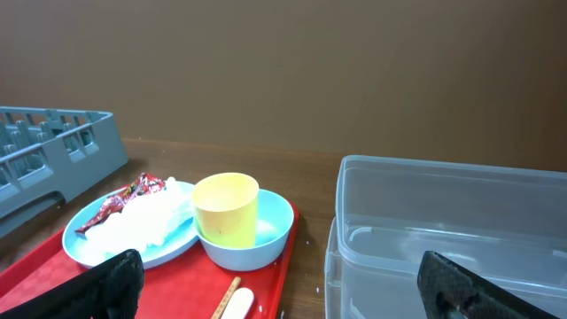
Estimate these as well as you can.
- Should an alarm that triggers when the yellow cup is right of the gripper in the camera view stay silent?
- yes
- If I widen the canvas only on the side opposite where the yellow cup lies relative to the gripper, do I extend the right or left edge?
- right
